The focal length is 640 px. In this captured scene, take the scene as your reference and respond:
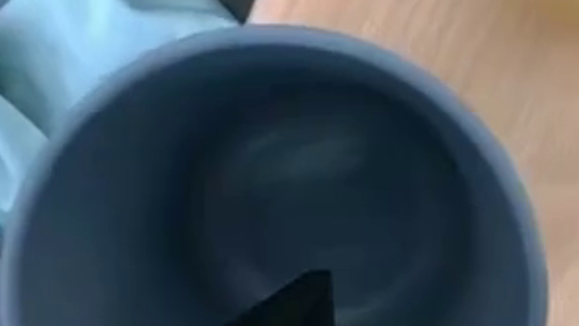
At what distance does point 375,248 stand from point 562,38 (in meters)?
0.081

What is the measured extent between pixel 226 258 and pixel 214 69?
0.248ft

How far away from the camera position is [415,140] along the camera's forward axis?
158mm

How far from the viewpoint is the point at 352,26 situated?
0.608 feet

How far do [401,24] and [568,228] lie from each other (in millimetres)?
79

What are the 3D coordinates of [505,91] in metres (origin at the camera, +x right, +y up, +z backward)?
(0.063, 0.021, -0.180)

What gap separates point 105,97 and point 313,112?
0.069 meters

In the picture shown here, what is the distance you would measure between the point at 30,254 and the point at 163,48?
0.039 meters

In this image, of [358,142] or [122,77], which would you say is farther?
[358,142]

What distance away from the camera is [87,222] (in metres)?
0.121

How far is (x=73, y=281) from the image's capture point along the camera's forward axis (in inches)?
4.70

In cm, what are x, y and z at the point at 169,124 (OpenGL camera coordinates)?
(-2.3, 0.7, -13.1)

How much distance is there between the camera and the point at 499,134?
182mm

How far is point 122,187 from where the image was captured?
13.0 cm

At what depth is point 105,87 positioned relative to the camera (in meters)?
0.103

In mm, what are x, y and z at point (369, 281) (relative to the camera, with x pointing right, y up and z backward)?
(22, -33, -172)

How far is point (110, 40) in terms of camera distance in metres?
0.208

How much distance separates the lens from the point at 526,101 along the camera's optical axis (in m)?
0.179
